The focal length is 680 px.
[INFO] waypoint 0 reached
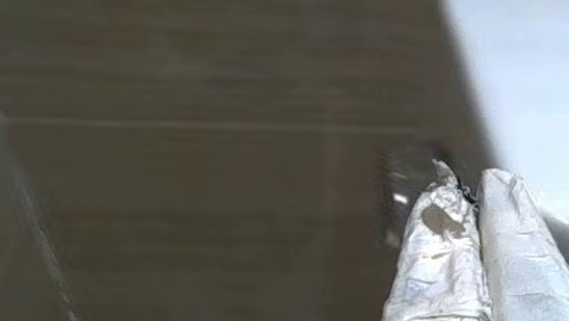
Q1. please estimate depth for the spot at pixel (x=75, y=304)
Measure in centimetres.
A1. 60.3cm.

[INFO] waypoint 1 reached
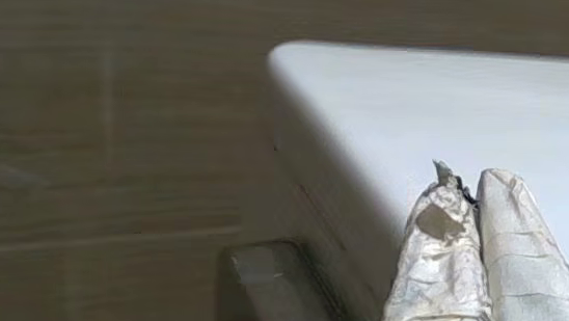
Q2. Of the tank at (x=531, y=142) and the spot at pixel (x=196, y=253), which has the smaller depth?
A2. The nearer one is the tank at (x=531, y=142).

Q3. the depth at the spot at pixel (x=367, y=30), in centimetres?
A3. About 41.0cm.

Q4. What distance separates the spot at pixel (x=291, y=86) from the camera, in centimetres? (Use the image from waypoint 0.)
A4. It's 47.6cm away.

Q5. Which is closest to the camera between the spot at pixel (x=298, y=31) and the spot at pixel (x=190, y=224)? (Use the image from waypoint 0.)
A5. The spot at pixel (x=298, y=31) is in front.

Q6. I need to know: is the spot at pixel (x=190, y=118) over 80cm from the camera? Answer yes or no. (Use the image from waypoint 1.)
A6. No.

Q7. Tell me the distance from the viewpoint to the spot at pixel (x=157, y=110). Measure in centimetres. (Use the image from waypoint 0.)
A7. Roughly 48.6cm from the viewpoint.

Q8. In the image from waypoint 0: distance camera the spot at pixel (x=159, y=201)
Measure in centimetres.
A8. I'd estimate 53.6cm.

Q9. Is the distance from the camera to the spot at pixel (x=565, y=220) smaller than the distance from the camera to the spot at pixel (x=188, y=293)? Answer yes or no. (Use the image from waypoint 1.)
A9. Yes.

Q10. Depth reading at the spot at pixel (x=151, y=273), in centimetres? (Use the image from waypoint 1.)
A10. It's 43.2cm away.

